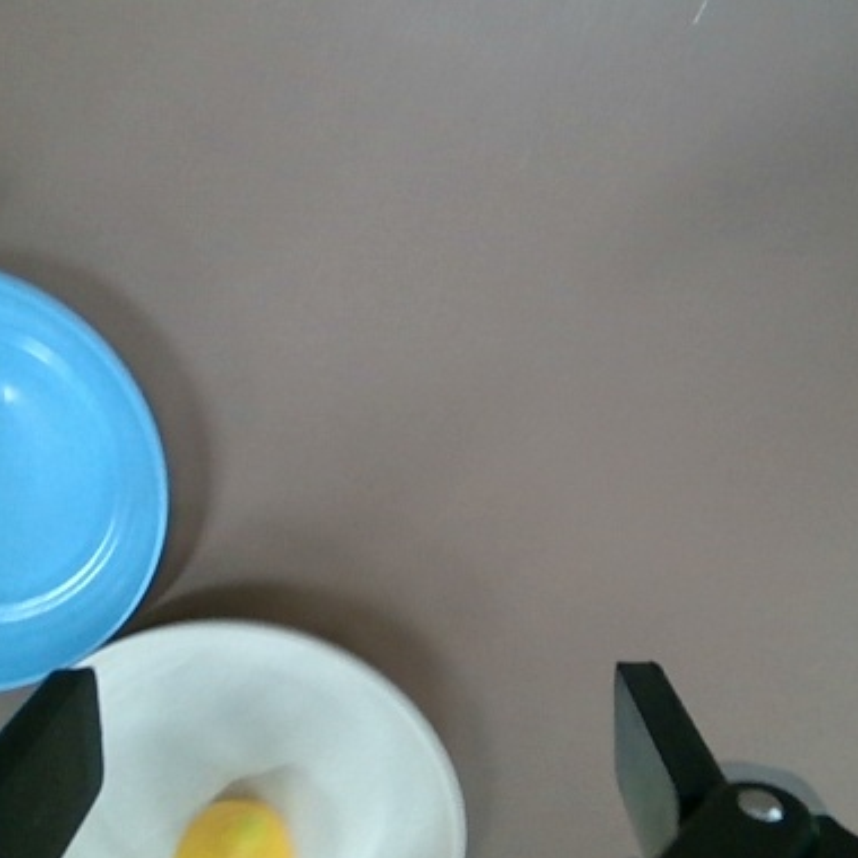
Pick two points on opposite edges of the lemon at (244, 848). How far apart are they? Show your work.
Real span ≈ 5.3 cm
Opposite edges: (177, 848), (292, 848)
Apparent span = 292 - 177 = 115 px
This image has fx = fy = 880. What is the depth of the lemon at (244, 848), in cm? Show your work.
Depth = focal length · real span / apparent span = 880 · 5.3 / 115 = 40.6 cm
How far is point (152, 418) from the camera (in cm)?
39.7
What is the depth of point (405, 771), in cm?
41.1
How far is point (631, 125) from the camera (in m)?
0.37
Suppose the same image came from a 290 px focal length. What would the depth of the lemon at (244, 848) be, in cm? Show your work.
Depth = focal length · real span / apparent span = 290 · 5.3 / 115 = 13.4 cm
